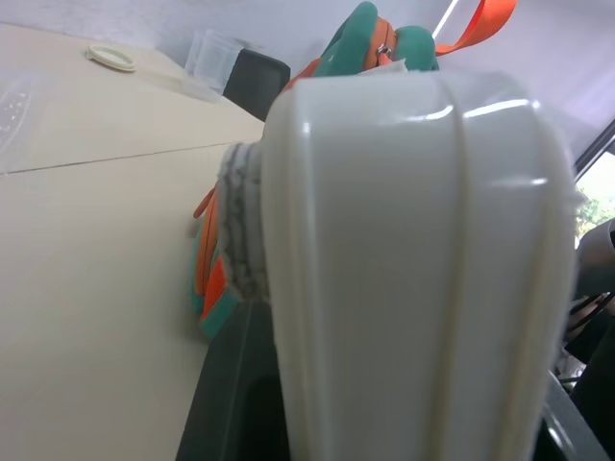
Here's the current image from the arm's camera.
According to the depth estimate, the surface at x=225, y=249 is 5.9 cm from the camera.
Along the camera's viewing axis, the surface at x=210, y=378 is 6.2 cm out.
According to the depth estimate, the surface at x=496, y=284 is 5.4 cm from the camera.
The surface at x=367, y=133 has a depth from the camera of 5.3 cm.
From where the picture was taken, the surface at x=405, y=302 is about 5.5 cm away.
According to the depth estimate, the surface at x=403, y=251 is 5.3 cm from the camera.
